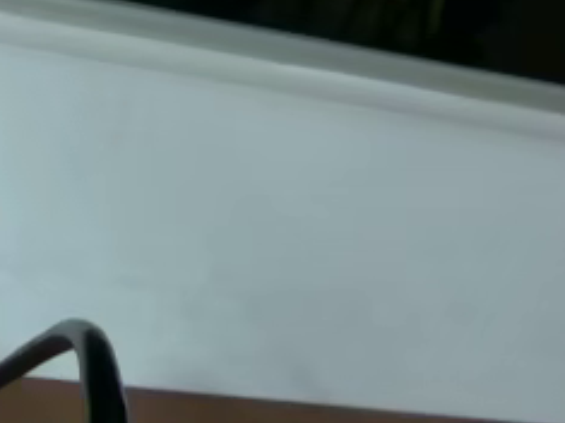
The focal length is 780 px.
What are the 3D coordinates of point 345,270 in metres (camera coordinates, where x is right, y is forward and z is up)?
(0.051, 0.734, -0.053)

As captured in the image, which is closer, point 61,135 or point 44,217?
point 61,135

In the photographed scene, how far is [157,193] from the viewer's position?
627mm

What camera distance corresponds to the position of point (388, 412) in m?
0.889

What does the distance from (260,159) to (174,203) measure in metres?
0.078

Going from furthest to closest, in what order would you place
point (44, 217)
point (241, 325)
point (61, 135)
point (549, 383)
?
point (549, 383) > point (241, 325) > point (44, 217) > point (61, 135)

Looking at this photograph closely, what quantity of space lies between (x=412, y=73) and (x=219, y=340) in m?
0.303

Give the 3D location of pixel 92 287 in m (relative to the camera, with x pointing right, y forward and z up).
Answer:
(-0.168, 0.677, -0.067)

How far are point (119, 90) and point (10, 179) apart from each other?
0.115 metres

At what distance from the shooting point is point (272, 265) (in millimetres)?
709

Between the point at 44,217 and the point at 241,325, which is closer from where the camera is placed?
the point at 44,217

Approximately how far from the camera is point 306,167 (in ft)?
2.123

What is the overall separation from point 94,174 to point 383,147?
0.230 meters

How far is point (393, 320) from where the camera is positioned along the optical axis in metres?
0.794

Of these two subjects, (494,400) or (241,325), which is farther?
(494,400)

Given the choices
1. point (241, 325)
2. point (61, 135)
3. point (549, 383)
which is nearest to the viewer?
point (61, 135)

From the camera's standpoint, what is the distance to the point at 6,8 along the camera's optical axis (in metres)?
0.500

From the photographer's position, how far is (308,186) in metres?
0.659

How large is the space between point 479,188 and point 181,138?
26.3cm

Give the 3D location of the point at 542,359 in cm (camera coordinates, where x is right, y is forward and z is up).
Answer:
(25.8, 88.5, -15.2)

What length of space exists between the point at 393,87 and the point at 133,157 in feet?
0.666

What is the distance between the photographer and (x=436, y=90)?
25.04 inches

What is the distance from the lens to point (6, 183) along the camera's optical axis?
586 mm
